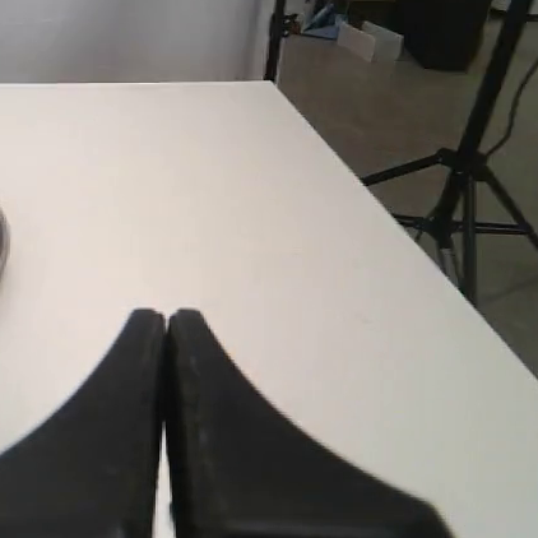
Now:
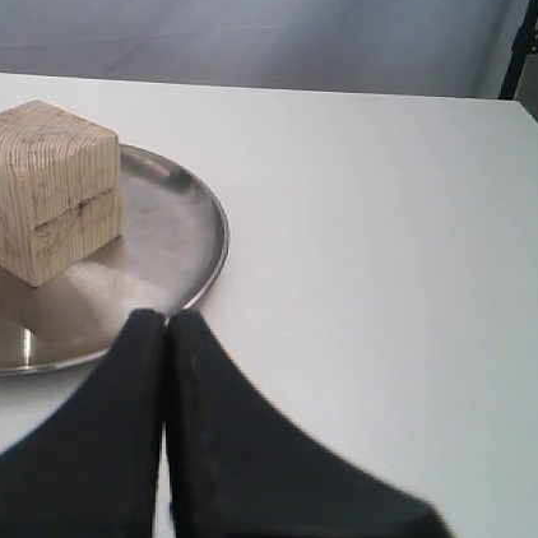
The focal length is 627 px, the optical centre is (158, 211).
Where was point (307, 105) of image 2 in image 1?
[85, 96]
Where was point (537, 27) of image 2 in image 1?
[286, 12]
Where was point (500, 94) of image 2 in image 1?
[265, 76]
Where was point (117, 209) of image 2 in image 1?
out of view
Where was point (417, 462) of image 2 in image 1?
hidden
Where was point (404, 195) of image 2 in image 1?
[178, 175]
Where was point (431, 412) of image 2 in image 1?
hidden
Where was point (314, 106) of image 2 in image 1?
[91, 97]
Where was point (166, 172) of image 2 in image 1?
out of view
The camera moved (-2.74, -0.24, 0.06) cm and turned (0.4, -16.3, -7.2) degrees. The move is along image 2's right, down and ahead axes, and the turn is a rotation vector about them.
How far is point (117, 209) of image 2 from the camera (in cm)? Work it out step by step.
Match in image 1: out of view, so can't triangulate
Depth ≈ 42.8 cm
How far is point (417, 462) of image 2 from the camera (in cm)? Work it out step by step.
Match in image 1: hidden, so can't triangulate
Depth ≈ 30.2 cm
